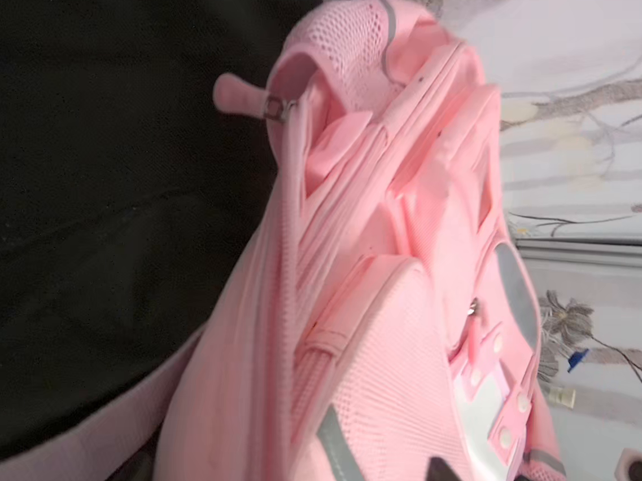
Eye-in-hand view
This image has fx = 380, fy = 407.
Of the spot at pixel (599, 395) and the spot at pixel (8, 206), the one sitting further away is the spot at pixel (599, 395).
The estimated depth of the spot at pixel (567, 361) from the camera is 684 mm.
Along the camera's viewing axis, the spot at pixel (476, 7) is 347 mm out.
Of the spot at pixel (554, 316) and the spot at pixel (489, 371), the shallower in depth is the spot at pixel (489, 371).
Measured point to point, the spot at pixel (554, 316) and the spot at pixel (567, 361) are 78 mm apart.
The spot at pixel (476, 7) lies at a distance from the spot at pixel (489, 371) of about 287 mm.
